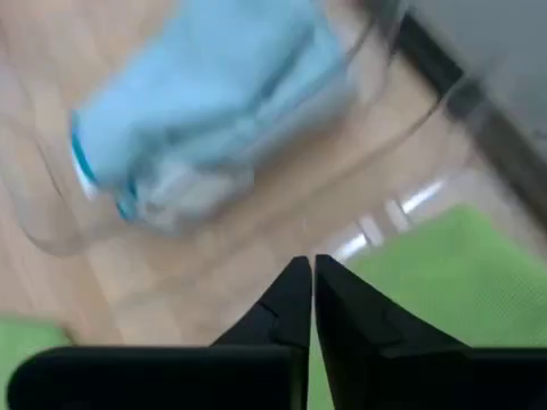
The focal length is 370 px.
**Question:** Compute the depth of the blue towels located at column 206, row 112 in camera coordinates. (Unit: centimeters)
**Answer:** 24.0 centimeters.

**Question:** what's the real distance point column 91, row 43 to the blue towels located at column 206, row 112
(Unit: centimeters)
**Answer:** 21.4 centimeters.

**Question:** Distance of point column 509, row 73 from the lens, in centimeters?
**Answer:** 24.5 centimeters.

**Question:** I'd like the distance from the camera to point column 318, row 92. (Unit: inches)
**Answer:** 9.1 inches.

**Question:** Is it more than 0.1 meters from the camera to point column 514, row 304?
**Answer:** Yes.

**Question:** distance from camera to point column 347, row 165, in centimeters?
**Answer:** 27.3 centimeters.

